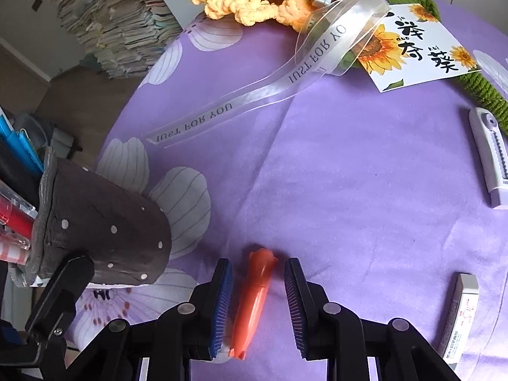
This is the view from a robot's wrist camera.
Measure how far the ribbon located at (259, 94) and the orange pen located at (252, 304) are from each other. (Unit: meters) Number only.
0.146
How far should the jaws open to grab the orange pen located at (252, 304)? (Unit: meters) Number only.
0.014
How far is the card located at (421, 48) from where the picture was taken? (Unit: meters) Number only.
0.109
